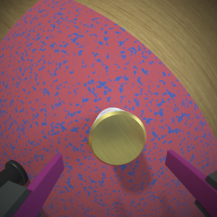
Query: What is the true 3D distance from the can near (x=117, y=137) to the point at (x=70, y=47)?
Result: about 0.227 meters
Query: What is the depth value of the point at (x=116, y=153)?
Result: about 0.134 meters
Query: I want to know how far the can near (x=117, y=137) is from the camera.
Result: about 0.133 meters
